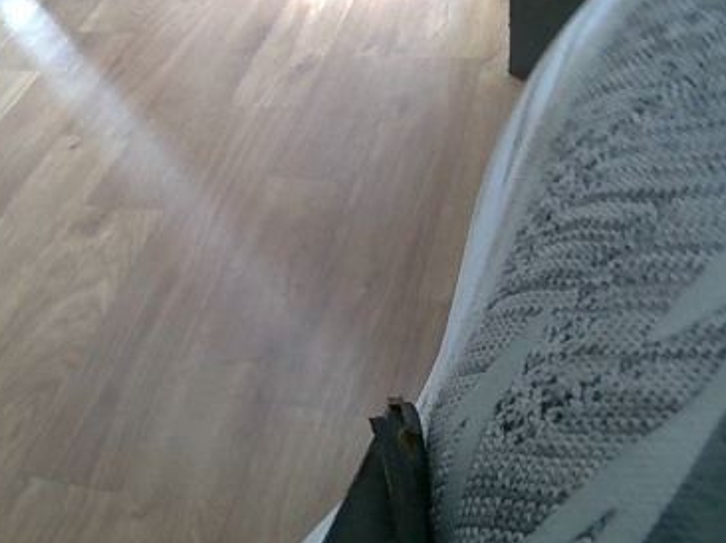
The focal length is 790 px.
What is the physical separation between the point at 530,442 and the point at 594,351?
0.012 meters

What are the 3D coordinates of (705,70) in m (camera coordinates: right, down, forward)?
(0.046, -0.027, 0.106)

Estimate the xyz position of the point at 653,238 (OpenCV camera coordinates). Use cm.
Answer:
(3.3, -0.4, 9.0)

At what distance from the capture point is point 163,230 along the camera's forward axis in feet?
2.918

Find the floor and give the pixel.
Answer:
(78, 286)

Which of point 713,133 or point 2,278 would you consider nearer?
point 713,133

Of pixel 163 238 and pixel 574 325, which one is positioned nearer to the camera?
pixel 574 325

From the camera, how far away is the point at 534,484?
3.00 inches

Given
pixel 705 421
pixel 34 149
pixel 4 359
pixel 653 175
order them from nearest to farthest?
pixel 705 421 → pixel 653 175 → pixel 4 359 → pixel 34 149

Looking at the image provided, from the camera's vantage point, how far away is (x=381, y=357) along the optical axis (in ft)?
2.382

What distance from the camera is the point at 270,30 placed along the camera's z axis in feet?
3.710

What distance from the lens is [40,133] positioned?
1.061m

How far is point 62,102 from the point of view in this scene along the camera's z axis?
3.619ft

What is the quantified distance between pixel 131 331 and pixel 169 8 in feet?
2.079

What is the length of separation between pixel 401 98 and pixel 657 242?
908 mm

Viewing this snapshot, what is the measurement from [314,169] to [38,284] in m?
0.334

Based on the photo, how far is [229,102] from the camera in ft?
3.373

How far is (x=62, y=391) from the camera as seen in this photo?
2.526 feet
